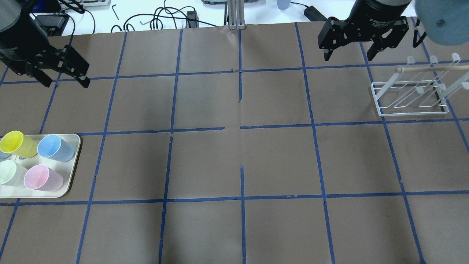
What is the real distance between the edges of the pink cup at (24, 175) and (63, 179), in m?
0.101
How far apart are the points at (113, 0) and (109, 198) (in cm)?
103.9
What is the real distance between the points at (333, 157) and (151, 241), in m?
0.615
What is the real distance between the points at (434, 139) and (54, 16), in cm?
168.6
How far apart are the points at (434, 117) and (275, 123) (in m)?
0.536
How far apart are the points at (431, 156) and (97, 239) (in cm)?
105.7
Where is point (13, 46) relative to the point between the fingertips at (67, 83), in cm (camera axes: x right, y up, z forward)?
0.7, 3.4, -14.5
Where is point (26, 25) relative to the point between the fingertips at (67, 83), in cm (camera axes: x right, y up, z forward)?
2.2, 6.9, -13.9
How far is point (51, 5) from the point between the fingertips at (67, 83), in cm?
16.2
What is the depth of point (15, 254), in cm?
75.0
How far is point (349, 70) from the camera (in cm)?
95.3
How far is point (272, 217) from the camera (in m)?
0.756
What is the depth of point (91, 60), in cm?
104.5
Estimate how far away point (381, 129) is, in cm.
85.6
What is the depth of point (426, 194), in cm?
76.5
